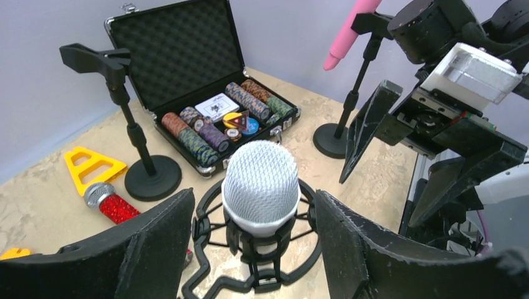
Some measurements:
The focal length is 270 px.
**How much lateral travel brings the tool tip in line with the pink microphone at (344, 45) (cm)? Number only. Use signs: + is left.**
-14.1

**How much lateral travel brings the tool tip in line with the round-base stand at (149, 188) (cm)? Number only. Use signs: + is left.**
+22.2

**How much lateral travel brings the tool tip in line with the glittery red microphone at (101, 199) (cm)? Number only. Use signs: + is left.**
+28.2

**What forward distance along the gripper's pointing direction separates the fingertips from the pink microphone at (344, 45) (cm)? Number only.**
36.6

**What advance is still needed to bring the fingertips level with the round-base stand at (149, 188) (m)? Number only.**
0.211

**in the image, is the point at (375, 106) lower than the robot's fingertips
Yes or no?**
no

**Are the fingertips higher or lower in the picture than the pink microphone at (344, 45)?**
lower

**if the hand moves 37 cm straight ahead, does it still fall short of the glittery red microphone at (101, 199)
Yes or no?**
no

